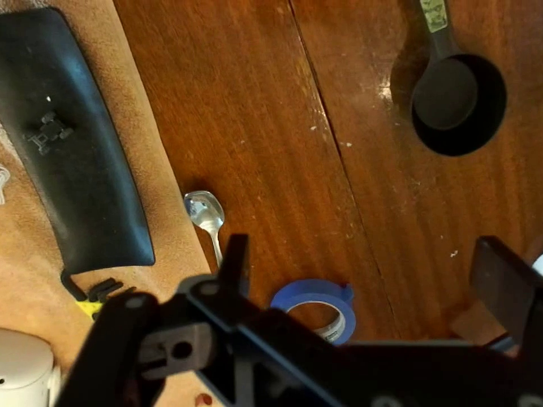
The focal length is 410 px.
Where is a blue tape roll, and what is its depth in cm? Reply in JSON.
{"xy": [311, 291], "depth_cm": 49.8}
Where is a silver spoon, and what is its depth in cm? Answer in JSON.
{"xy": [205, 211], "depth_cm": 43.8}
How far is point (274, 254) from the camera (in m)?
0.492
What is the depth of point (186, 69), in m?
0.379
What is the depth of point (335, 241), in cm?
48.4
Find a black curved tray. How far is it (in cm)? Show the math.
Pixel: (57, 142)
Edges: (19, 158), (109, 113)
Apparent size = sqrt((109 - 19)**2 + (158 - 113)**2) = 101 px
Physical size ~ 9.9 cm
Distance from the camera = focal length * physical size / apparent size = 410 * 9.9 / 101 = 40.2 cm
